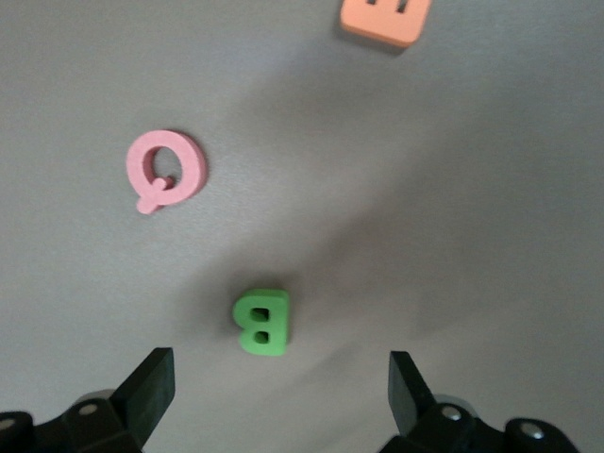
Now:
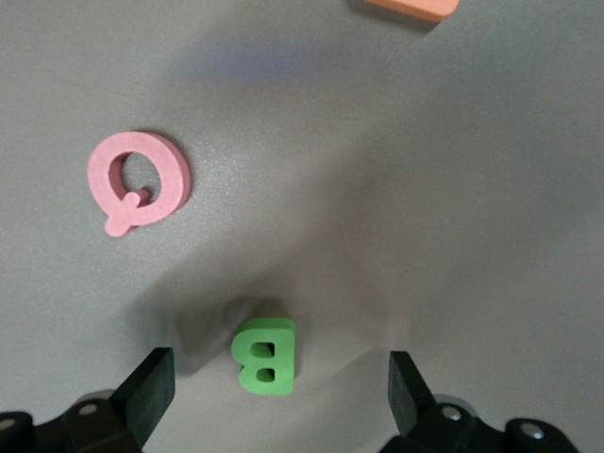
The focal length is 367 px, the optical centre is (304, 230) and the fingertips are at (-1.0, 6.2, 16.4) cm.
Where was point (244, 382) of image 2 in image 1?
[244, 343]
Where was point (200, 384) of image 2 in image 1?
[207, 344]
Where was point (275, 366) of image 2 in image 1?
[269, 330]
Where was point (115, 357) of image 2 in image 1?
[139, 318]
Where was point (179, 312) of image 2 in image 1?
[193, 281]
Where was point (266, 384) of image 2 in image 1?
[262, 345]
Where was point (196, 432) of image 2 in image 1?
[203, 388]
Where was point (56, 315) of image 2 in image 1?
[93, 279]
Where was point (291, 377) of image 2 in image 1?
[283, 340]
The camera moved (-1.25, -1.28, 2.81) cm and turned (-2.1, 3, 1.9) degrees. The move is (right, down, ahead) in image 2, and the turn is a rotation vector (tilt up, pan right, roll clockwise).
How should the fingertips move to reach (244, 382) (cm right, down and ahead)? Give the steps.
In image 1: (244, 343)
Lens distortion: small
With the camera's turn undone = (244, 343) rotated by (2.1, -3, -1.9) degrees = (228, 332)
Disparity in y = 332 − 382 = -50 px
Pixels from centre = 332 − 230 = 102 px
Depth = (focal length × move down − pixels from centre × move ahead) / disparity = (367 × (-1.28) − 102 × 2.81) / (-50) = (-469.76 − 286.62) / (-50) = -756.38 / (-50) = 15.1 cm
Right of the camera = (x − centre x) × depth / focal length = (244 − 304) × 15.1 / 367 = -2.5 cm
Down from the camera = (y − centre y) × depth / focal length = (382 − 230) × 15.1 / 367 = 6.3 cm
From the fingertips = (right, down, depth) − fingertips = (-2.5, 6.3, 15.1) − (-1.0, 6.2, 16.4) = (-1.5, 0.1, -1.3) cm
Between the fingers? yes
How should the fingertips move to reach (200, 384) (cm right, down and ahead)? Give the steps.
In image 1: (207, 344)
Lens distortion: small
With the camera's turn undone = (207, 344) rotated by (2.1, -3, -1.9) degrees = (191, 334)
Disparity in y = 334 − 384 = -50 px
Pixels from centre = 334 − 230 = 104 px
Depth = (focal length × move down − pixels from centre × move ahead) / disparity = (367 × (-1.28) − 104 × 2.81) / (-50) = (-469.76 − 292.24) / (-50) = -762 / (-50) = 15.2 cm
Right of the camera = (x − centre x) × depth / focal length = (200 − 304) × 15.2 / 367 = -4.3 cm
Down from the camera = (y − centre y) × depth / focal length = (384 − 230) × 15.2 / 367 = 6.4 cm
From the fingertips = (right, down, depth) − fingertips = (-4.3, 6.4, 15.2) − (-1.0, 6.2, 16.4) = (-3.3, 0.2, -1.2) cm
Between the fingers? maybe
